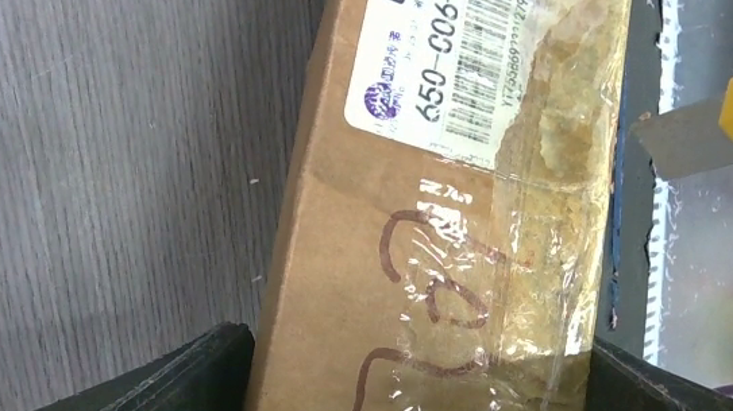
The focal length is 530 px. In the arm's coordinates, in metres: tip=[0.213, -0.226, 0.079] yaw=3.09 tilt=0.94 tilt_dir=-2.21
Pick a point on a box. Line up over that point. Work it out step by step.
Box: pixel (428, 324)
Where the gripper would land: (403, 337)
Offset right in the picture ≈ -0.018 m (measured parallel to the ground, though from here the point appears right of the landing spot)
Offset up in the picture ≈ 0.013 m
Picture right, in the arm's axes = (cos(yaw), sin(yaw)) = (cos(3.09), sin(3.09)) = (-0.999, 0.052)
Picture up, in the arm's axes = (-sin(yaw), cos(yaw)) = (-0.052, -0.999)
Move = offset right × picture right + offset up × picture up = -0.018 × (-0.999, 0.052) + 0.013 × (-0.052, -0.999) = (0.017, -0.014) m
New position = tip + move = (0.213, -0.226) + (0.017, -0.014) = (0.230, -0.240) m
Length of the move = √(0.017² + (-0.014)²) = 0.022 m
Lined up before the move (within 0.02 m)? 0.022 ≥ 0.02, so no
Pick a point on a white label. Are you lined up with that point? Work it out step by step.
White label: pixel (446, 46)
Where the gripper would land: (403, 337)
Offset right in the picture ≈ -0.006 m (measured parallel to the ground, though from here the point appears right of the landing spot)
Offset up in the picture ≈ 0.073 m
Picture right, in the arm's axes = (cos(yaw), sin(yaw)) = (cos(3.09), sin(3.09)) = (-0.999, 0.052)
Picture up, in the arm's axes = (-sin(yaw), cos(yaw)) = (-0.052, -0.999)
Move = offset right × picture right + offset up × picture up = -0.006 × (-0.999, 0.052) + 0.073 × (-0.052, -0.999) = (0.002, -0.073) m
New position = tip + move = (0.213, -0.226) + (0.002, -0.073) = (0.215, -0.299) m
Length of the move = √(0.002² + (-0.073)²) = 0.073 m
Lined up (within 0.02 m)? 0.073 ≥ 0.02, so no
